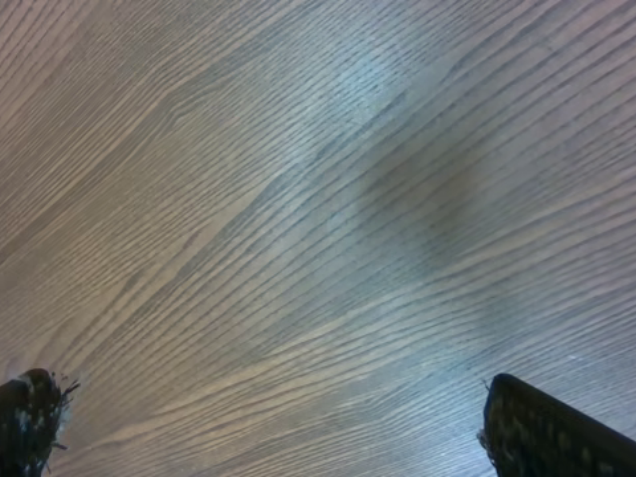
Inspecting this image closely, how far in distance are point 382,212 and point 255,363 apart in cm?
16.9

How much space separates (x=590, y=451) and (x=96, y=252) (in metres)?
0.39

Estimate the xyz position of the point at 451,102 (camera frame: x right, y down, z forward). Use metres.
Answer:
(0.089, -0.092, 0.298)

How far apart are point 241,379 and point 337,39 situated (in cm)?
28.5

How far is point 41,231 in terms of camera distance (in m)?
0.37

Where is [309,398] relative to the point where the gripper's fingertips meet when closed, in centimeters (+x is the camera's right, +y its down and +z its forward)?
(0.1, 10.2, 27.3)

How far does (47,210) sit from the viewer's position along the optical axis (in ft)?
1.21

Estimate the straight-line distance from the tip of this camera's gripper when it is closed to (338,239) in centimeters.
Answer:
24.1

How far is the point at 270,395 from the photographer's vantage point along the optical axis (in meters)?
0.37

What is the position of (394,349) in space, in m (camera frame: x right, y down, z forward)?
(0.059, 0.087, 0.345)

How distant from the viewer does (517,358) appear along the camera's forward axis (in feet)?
1.09

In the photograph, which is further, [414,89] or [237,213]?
[237,213]

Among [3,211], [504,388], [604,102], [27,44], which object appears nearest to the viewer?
[504,388]

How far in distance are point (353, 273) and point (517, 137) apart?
0.15m

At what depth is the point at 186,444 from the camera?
40.2 centimetres

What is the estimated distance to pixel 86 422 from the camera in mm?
417

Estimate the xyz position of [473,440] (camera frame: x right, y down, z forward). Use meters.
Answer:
(0.122, 0.160, 0.352)

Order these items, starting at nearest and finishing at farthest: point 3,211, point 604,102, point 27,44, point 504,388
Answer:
point 504,388 < point 604,102 < point 27,44 < point 3,211

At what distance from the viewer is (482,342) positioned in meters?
0.33

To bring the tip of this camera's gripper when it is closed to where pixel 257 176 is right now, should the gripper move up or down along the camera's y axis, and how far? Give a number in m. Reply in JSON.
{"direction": "up", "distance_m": 0.082}

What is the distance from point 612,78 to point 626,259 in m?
0.12

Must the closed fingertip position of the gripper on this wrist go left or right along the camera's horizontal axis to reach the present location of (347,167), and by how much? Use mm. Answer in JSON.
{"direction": "right", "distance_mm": 30}

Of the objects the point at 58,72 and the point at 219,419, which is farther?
the point at 219,419

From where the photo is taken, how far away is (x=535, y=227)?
30.8 centimetres

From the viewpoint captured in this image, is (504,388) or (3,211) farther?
(3,211)

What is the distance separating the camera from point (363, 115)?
30.8 cm

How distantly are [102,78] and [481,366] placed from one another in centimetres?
37.4
